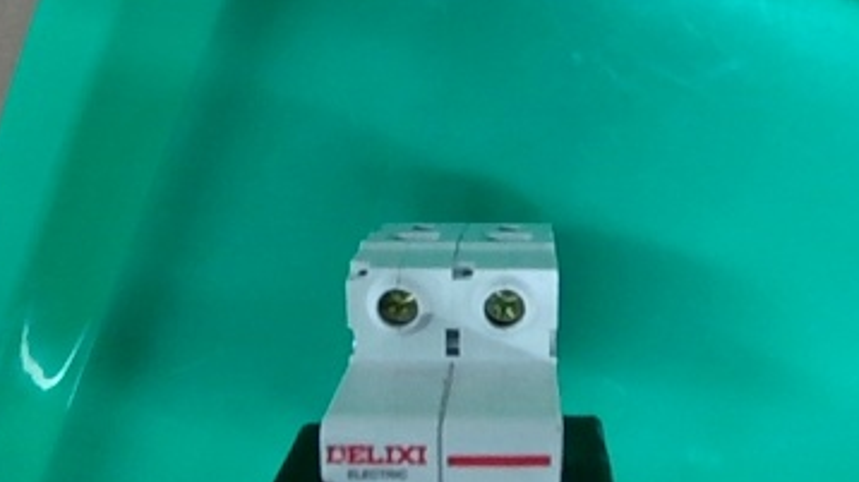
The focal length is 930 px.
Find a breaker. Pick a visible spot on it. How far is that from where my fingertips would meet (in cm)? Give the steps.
Where the fingertips would meet: pixel (448, 468), depth: about 16.4 cm
Breaker: pixel (442, 425), depth: about 14.3 cm
Forward = object depth - fingertip depth = 14.3 - 16.4 = -2.1 cm
Right of the fingertips: about 0.0 cm
Down from the fingertips: about -1.4 cm
Straight-line distance = sqrt(forward^2 + right^2 + down^2) = sqrt((-2.1)^2 + 0.0^2 + (-1.4)^2) = 2.5 cm
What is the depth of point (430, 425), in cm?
14.3
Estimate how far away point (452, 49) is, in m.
0.196
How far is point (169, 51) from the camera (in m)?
0.193
